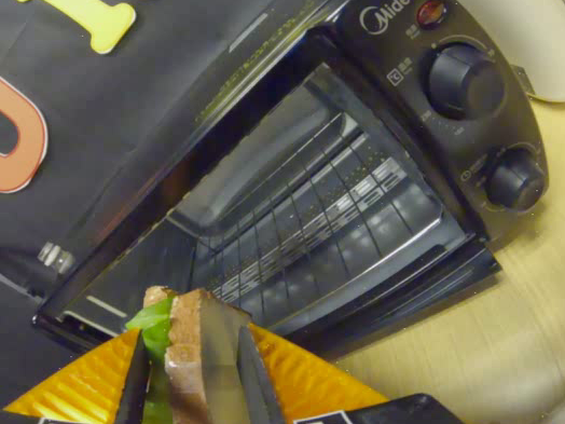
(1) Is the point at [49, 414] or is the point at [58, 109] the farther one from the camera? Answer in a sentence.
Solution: Depth comparison of the point at [49, 414] and the point at [58, 109]: the farther is the point at [58, 109].
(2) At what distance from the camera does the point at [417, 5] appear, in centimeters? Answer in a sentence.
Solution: The point at [417, 5] has a depth from the camera of 10.5 cm.
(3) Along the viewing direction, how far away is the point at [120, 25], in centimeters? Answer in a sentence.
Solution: The distance between the lens and the point at [120, 25] is 47.5 cm.
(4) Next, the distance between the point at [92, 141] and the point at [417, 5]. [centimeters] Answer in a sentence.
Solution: The real-world distance between the point at [92, 141] and the point at [417, 5] is approximately 65.6 cm.
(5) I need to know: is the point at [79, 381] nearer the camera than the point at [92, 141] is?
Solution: Yes
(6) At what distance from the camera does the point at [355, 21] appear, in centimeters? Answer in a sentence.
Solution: From the lens, the point at [355, 21] is about 11.0 cm away.
